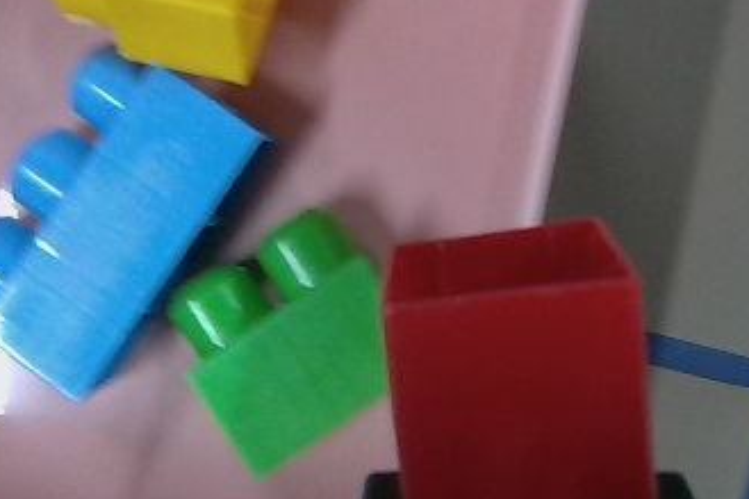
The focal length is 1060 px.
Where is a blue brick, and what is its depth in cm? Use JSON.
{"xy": [126, 201], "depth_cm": 30.1}
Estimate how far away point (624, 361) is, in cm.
12.9
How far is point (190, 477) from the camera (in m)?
0.335
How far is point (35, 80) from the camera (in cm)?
33.3
